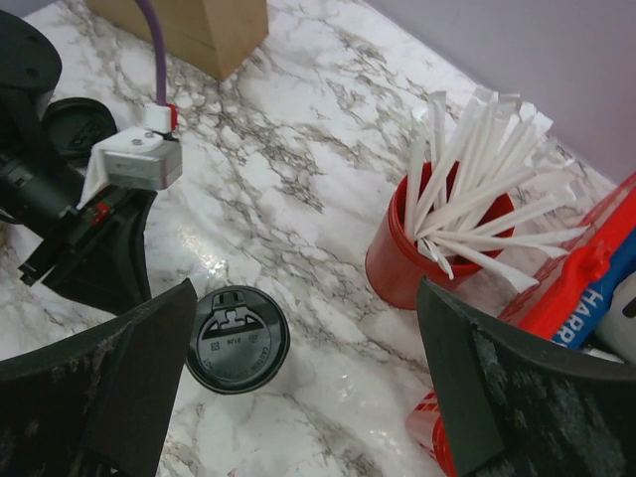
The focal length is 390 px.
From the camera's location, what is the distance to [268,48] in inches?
23.50

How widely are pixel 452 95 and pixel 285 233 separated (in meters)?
0.334

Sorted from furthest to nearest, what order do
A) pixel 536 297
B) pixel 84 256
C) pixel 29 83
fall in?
pixel 84 256 → pixel 536 297 → pixel 29 83

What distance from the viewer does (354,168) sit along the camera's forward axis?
1.717ft

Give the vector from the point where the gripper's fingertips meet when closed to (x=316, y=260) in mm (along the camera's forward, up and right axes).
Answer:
(322, -5, 1)

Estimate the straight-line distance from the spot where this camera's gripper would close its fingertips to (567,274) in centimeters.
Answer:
16.5

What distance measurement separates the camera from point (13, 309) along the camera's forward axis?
42.8cm

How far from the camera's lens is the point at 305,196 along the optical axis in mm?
503

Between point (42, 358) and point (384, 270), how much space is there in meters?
0.345

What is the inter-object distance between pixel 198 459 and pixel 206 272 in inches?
7.67

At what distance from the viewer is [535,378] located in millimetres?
68

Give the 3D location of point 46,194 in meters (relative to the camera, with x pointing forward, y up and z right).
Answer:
(0.272, 0.033, -0.193)

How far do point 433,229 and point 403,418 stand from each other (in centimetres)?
20.3

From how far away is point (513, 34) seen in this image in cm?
51.5

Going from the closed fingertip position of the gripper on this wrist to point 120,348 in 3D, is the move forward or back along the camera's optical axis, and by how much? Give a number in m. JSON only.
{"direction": "back", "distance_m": 0.055}

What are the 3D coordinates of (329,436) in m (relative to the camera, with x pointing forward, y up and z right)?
(0.399, -0.202, 0.009)

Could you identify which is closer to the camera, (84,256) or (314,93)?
(84,256)

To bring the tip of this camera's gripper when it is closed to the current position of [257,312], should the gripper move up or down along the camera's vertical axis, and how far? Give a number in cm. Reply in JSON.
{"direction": "down", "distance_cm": 4.2}

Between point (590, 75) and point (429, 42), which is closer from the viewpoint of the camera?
point (590, 75)

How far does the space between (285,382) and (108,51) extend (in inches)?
21.25

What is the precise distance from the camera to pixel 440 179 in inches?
13.84

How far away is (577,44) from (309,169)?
36.1cm

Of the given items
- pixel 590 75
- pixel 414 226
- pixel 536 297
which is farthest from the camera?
pixel 590 75

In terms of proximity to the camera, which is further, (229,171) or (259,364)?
(229,171)

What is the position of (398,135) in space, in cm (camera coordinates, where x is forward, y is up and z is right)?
(54.8, 14.8, 11.0)

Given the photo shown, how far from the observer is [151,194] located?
32.0 cm

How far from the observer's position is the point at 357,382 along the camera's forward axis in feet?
1.381
